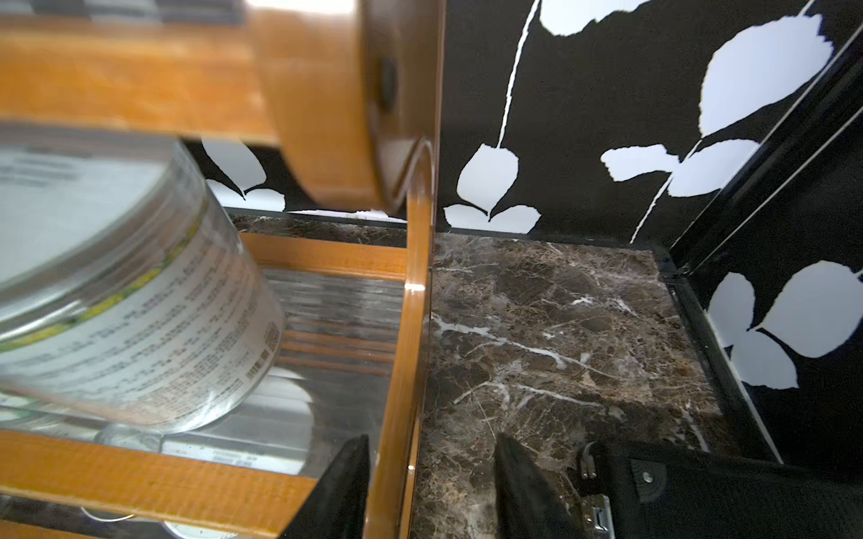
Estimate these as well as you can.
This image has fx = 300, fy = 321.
Determine the left-right offset of the jar at 116,289 from the fingertips. In meters, please.
Left 0.084 meters
By how much should the gripper move forward to bring its tips level with the jar at 116,289? In meters, please.
0.007 meters
Based on the wrist camera, what up or down move of the end effector aligns it with the jar at 116,289? In meters, please.
Up 0.049 meters
